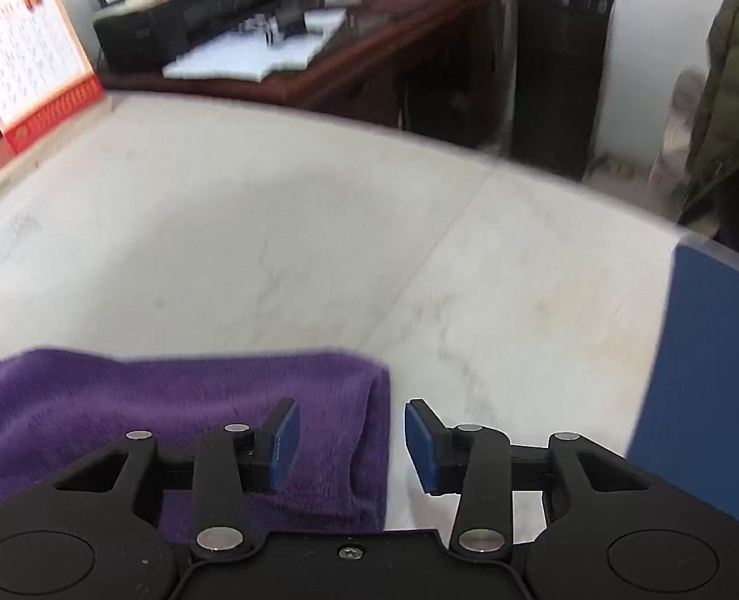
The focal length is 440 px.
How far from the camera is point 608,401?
210 millimetres

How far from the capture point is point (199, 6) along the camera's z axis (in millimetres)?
669

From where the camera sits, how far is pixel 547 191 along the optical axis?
1.053 feet

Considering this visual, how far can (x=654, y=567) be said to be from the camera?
44 mm

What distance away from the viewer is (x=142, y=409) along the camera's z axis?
223 mm

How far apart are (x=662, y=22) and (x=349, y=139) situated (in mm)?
1466

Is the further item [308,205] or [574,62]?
[574,62]

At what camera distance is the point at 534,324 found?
247 mm

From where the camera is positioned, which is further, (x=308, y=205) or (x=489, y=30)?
(x=489, y=30)

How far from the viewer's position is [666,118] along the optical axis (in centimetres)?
129.1

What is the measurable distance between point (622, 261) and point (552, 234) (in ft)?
0.177

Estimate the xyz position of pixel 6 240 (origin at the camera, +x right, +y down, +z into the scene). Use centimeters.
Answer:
(-41.9, -7.1, 38.6)

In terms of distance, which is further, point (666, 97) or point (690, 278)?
point (666, 97)

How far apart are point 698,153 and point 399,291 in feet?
2.585

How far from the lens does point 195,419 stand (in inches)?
8.22

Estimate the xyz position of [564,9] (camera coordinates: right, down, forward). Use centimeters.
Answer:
(61.9, -90.8, 107.7)

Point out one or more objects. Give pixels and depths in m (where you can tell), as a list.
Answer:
- blue mat [738,391]
- towel [155,421]: 0.209 m

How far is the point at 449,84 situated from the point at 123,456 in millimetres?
1471
